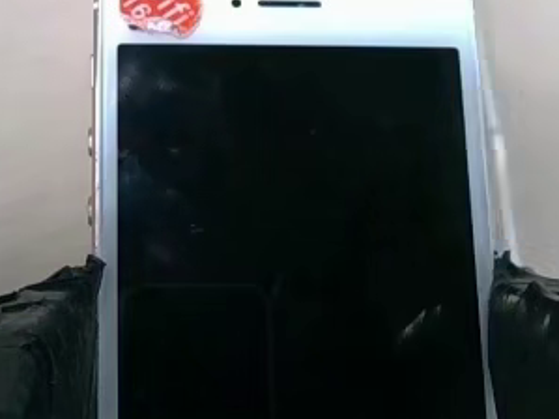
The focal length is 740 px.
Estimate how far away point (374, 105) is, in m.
0.11
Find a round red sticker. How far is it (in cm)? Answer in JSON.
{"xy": [157, 2], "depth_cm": 11.1}
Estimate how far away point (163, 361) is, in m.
0.10
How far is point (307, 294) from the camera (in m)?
0.10
